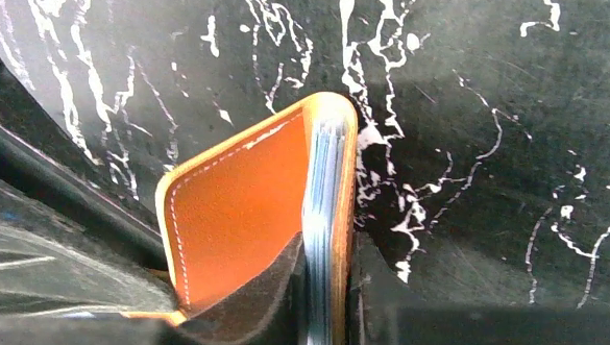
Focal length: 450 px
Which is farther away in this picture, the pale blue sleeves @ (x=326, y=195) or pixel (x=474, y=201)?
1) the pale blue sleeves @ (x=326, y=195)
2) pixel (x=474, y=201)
2
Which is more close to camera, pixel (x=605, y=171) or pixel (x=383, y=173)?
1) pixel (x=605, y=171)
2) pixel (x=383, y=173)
1
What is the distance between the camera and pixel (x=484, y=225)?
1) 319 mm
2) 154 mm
2
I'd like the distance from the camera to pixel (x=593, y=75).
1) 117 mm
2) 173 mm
1
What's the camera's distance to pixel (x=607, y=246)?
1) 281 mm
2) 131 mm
2
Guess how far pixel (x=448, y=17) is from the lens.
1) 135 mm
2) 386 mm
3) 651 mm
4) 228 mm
1
